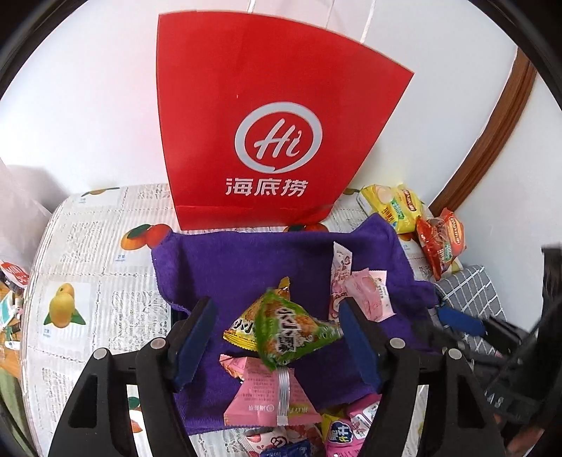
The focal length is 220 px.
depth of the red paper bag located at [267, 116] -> 164 mm.
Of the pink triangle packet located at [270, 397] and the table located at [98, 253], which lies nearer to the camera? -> The pink triangle packet.
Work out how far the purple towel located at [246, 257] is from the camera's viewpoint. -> 265 mm.
